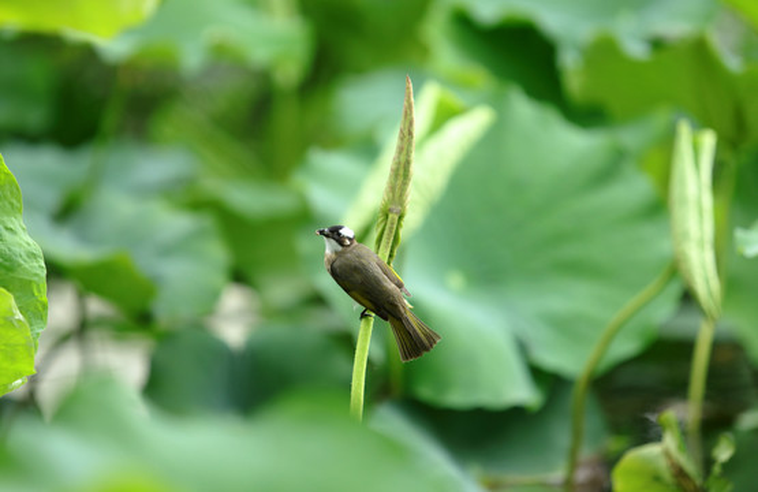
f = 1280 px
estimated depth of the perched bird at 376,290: 4.2 ft
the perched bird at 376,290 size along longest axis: 0.5 ft
